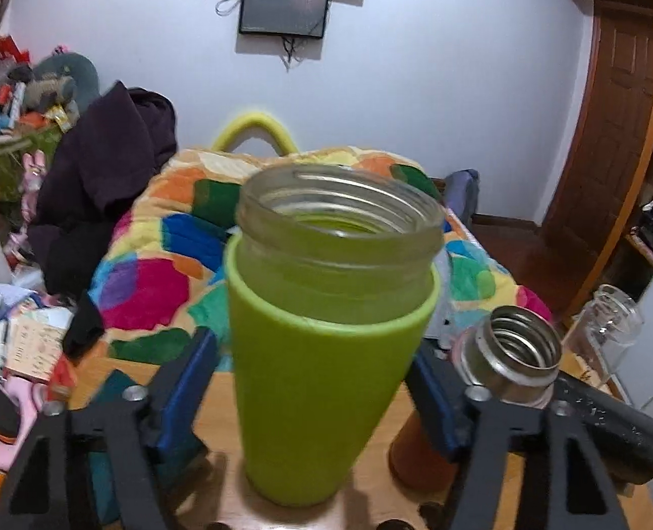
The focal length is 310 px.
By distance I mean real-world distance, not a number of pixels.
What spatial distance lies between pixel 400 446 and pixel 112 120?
2.732 ft

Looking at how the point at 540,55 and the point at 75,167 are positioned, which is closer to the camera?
the point at 75,167

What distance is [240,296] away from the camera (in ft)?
0.231

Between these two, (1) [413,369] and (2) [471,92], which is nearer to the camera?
(1) [413,369]

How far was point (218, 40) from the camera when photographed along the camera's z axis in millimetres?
1135

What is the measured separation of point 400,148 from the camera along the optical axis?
5.384ft

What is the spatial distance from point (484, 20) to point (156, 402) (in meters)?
2.046

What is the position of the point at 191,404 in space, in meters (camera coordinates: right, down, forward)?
(-0.040, 0.042, 0.080)

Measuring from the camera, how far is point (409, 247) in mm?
65

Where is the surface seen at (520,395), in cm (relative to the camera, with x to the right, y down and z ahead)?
(8.2, 5.5, 10.4)

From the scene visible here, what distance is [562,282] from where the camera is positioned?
1628 millimetres

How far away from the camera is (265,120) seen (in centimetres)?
142.2

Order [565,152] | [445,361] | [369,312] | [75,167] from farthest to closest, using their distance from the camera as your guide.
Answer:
[565,152]
[75,167]
[445,361]
[369,312]

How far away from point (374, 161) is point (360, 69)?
2.826 feet

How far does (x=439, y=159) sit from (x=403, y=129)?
1.021ft

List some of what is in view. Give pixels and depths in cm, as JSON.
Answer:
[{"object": "colourful quilt", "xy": [166, 269], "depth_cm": 43.7}, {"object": "tall green cup", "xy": [323, 370], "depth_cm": 7.1}]

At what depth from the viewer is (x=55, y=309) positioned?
1.445 ft

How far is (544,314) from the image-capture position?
0.471m
